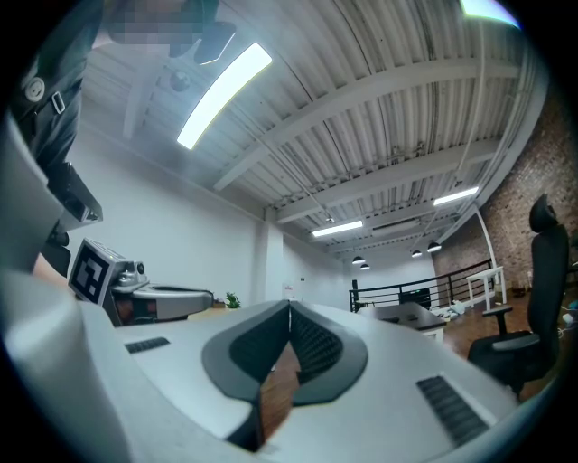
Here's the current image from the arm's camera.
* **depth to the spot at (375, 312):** 4.5 feet
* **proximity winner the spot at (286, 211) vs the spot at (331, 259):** The spot at (286, 211)
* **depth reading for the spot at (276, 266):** 9.8 feet
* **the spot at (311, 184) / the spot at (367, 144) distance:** 4.2 feet
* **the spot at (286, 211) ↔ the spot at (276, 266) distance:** 4.3 feet
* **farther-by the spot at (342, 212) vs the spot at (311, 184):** 3.1 feet
